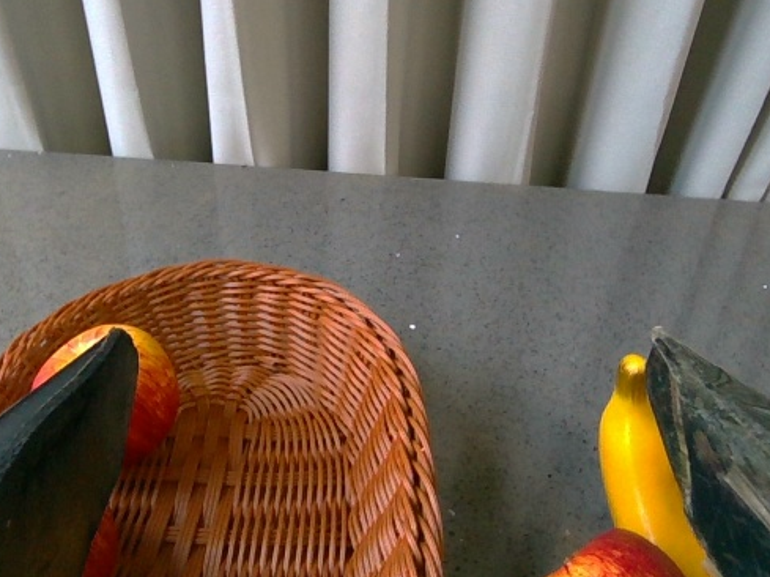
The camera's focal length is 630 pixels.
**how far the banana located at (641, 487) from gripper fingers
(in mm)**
274 mm.

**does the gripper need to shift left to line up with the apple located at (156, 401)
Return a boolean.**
True

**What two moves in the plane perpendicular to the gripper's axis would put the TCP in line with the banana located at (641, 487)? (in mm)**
145 mm to the right / 198 mm down.

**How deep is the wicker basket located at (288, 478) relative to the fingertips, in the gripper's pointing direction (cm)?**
14.4 cm.

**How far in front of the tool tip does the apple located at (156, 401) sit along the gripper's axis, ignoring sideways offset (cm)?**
15.6 cm.

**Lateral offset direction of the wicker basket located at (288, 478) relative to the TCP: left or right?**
Left.

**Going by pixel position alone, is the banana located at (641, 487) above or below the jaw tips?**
Below.

